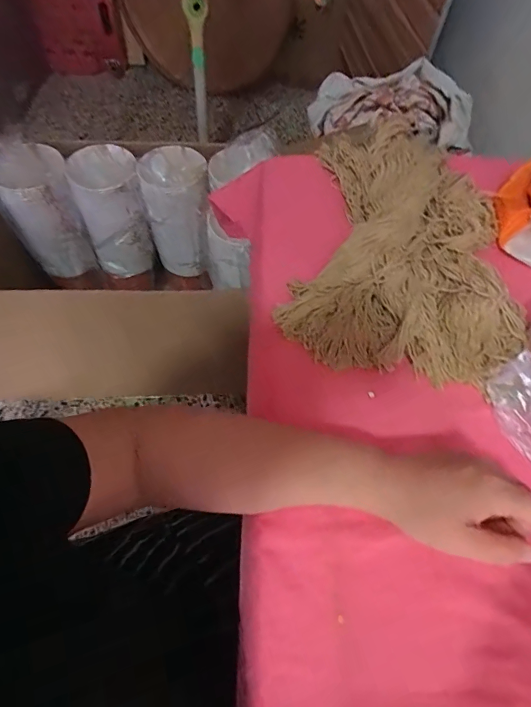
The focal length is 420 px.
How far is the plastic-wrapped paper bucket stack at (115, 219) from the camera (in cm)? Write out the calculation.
Edge pixels: (97, 144), (126, 278)
Physical size: about 36.7 cm
Apparent size = sqrt((126 - 97)^2 + (278 - 144)^2) = 137 px
Distance = focal length * physical size / apparent size = 420 * 36.7 / 137 = 112.5 cm
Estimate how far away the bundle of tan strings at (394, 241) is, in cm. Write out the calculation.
Edge pixels: (391, 116), (391, 368)
Physical size: about 27.7 cm
Apparent size = 368 - 116 = 252 px
Distance = focal length * physical size / apparent size = 420 * 27.7 / 252 = 46.2 cm
